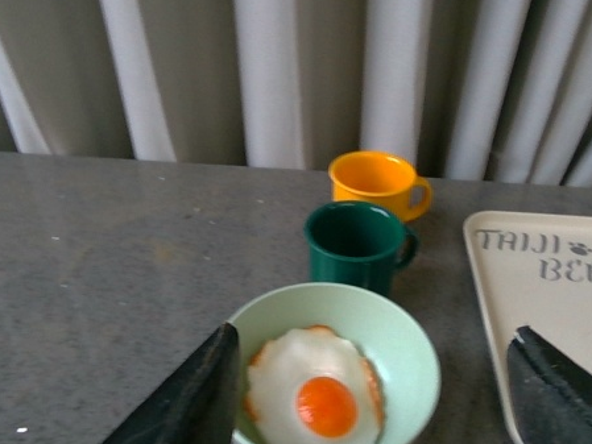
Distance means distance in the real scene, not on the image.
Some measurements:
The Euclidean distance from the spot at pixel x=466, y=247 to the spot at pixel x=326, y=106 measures 21.0 cm.
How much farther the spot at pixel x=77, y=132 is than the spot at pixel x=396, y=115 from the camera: 8.2 cm.
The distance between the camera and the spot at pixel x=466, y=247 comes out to 47.6 cm.
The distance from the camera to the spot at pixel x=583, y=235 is 48.7 cm.
